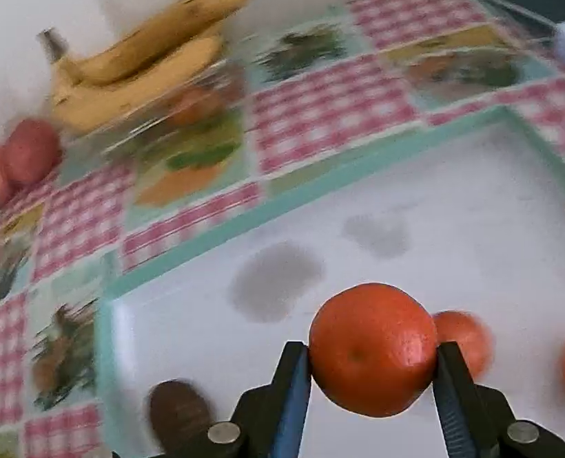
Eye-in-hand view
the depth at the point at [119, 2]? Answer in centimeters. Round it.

41 centimeters.

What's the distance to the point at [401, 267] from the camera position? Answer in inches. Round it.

9 inches.

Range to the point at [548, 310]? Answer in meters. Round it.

0.18 meters.

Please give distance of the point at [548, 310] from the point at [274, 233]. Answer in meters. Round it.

0.17 meters.

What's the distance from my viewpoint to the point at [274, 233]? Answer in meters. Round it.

0.27 meters.

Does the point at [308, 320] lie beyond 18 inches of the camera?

No.

